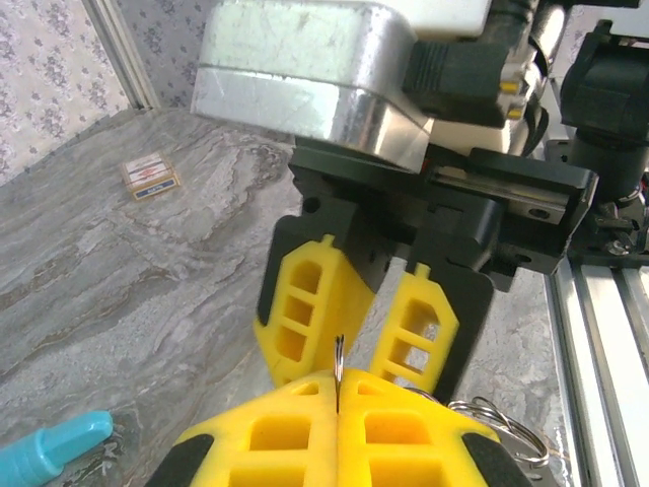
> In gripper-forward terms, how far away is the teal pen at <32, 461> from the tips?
8.8 centimetres
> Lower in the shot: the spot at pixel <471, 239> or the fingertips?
the fingertips
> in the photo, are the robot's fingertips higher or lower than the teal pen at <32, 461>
higher
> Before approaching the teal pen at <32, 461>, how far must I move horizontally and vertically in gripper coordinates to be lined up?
left 18.2 centimetres, then down 15.0 centimetres
